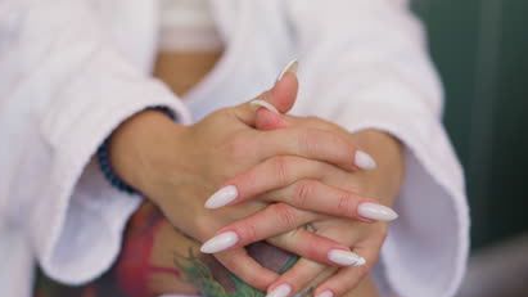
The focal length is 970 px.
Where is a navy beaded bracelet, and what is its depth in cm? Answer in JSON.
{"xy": [107, 156], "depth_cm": 66.1}
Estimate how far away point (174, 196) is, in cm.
61.1
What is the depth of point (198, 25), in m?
0.83
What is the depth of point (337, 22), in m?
0.77
